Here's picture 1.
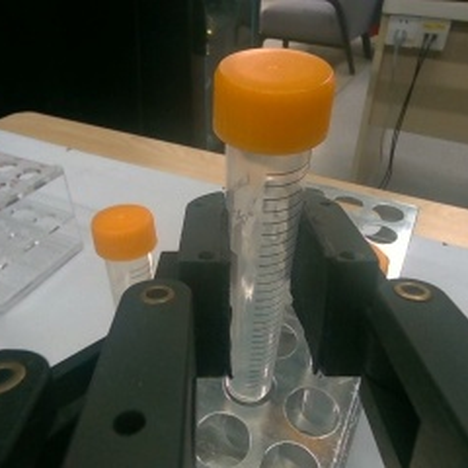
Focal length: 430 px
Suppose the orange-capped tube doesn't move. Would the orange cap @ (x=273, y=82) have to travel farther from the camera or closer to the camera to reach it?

farther

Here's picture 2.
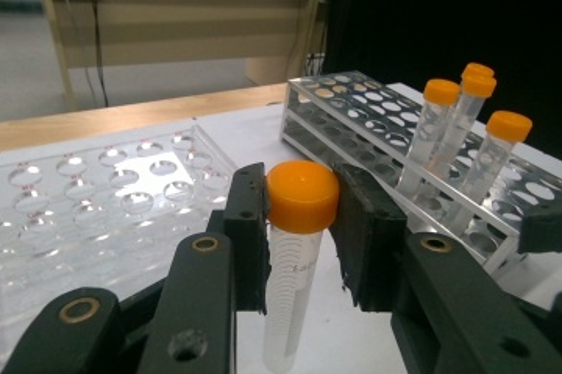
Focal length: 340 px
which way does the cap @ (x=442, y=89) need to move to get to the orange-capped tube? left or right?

left

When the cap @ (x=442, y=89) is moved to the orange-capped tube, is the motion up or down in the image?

down

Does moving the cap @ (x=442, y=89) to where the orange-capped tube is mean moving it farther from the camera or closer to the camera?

closer

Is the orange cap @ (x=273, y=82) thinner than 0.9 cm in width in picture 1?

no

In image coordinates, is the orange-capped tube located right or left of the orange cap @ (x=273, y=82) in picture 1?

left

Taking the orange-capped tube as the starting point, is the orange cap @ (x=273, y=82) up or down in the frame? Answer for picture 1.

up

